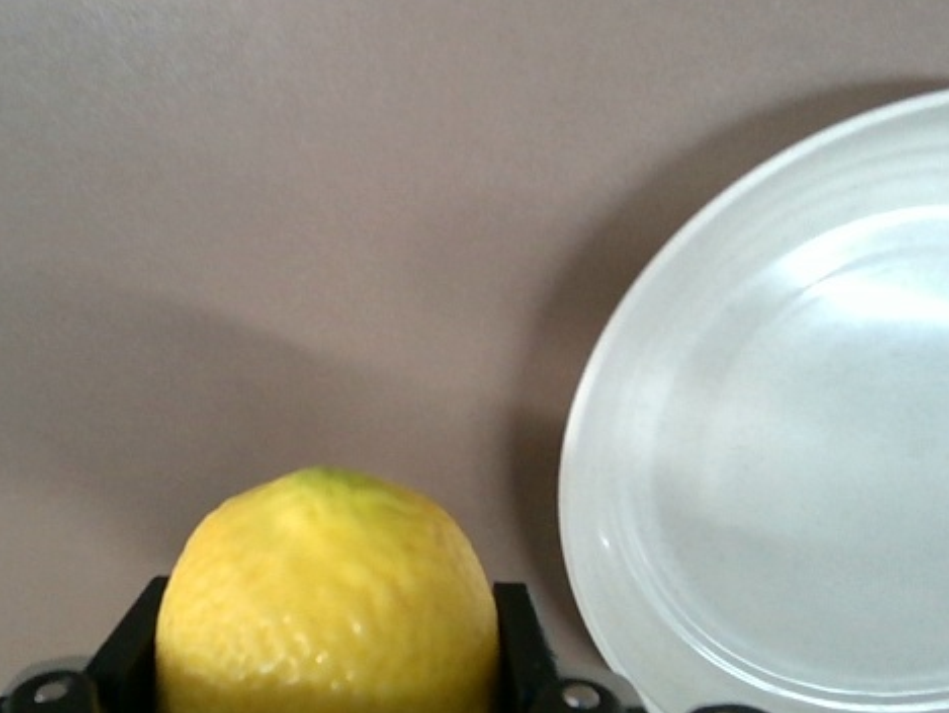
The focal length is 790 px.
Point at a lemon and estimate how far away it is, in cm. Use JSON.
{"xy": [330, 639], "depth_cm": 11.8}
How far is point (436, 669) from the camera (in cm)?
12.1
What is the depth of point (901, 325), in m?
0.21
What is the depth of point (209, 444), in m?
0.24
